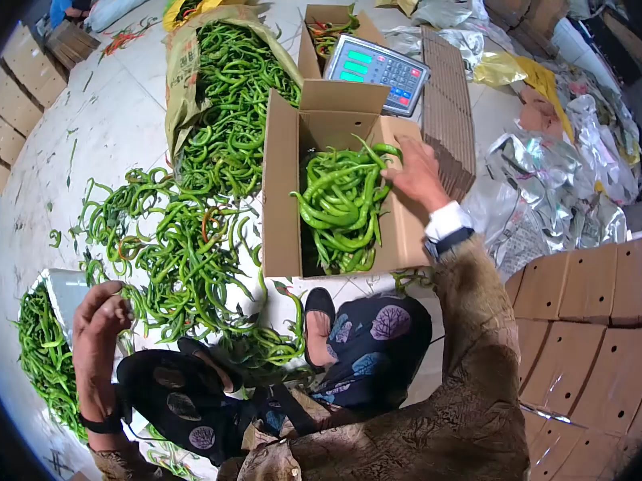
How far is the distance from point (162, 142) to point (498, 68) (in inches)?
70.88

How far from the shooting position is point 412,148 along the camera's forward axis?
1.202 feet

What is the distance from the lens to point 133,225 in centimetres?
68.8

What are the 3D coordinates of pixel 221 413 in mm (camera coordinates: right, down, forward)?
(-191, 327, 353)

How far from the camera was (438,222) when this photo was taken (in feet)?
1.050

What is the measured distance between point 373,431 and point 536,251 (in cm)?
80.0

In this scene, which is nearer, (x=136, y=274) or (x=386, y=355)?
(x=386, y=355)

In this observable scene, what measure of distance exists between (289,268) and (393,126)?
38.6 centimetres

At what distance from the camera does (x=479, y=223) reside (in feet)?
2.445

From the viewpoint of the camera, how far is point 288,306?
72.4cm

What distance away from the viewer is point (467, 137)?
46.9 centimetres

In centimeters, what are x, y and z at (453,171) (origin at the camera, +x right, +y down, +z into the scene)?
(31.7, -16.2, 51.5)

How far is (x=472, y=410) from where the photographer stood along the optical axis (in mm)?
182

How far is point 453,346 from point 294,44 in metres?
1.284

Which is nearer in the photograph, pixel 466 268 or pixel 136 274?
pixel 466 268

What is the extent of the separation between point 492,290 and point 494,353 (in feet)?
0.267

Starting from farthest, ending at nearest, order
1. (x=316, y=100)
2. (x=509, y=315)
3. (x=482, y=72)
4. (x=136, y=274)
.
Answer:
(x=482, y=72), (x=136, y=274), (x=316, y=100), (x=509, y=315)

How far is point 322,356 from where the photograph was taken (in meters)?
0.614

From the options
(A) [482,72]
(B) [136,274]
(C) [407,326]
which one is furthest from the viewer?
(A) [482,72]

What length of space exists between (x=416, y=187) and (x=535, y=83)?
212.6 centimetres

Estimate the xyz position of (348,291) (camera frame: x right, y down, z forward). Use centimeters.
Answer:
(8.7, 16.2, 76.8)

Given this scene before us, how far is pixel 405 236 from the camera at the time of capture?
0.452 metres
